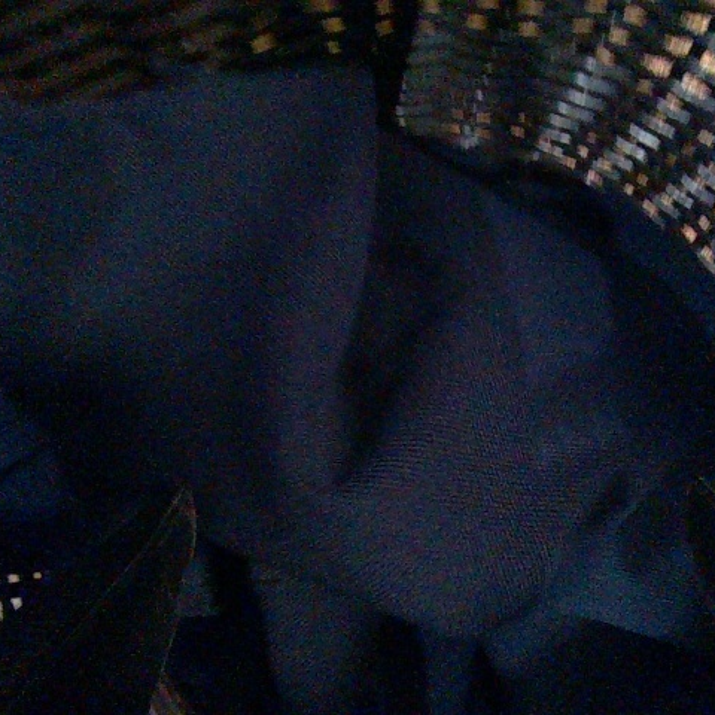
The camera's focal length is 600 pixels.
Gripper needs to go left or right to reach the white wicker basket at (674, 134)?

Right.

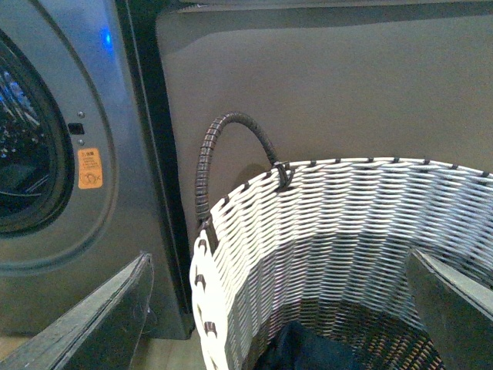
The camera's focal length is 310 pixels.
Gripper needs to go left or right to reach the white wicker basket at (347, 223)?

Right.

